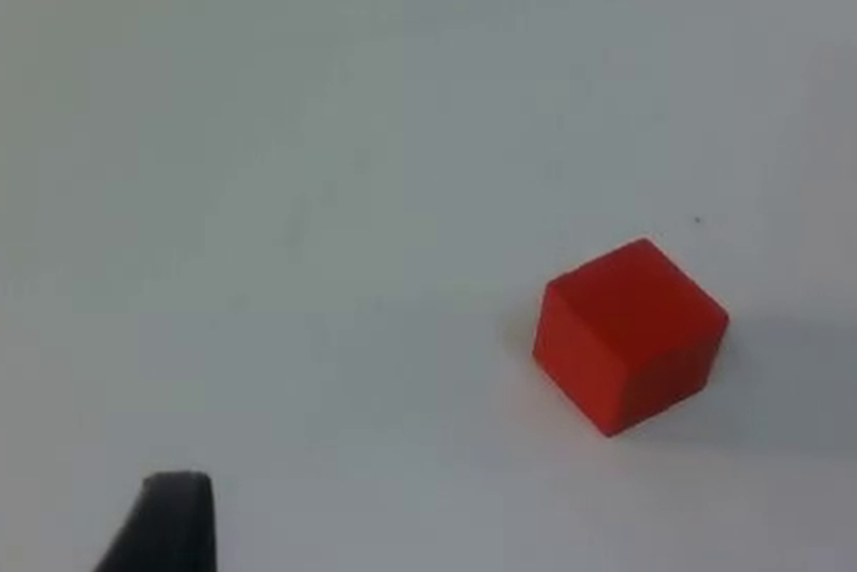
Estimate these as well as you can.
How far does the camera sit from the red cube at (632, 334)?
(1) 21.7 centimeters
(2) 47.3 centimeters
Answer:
(2)
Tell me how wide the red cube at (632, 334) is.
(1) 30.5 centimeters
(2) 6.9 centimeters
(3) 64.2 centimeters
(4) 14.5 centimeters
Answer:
(2)
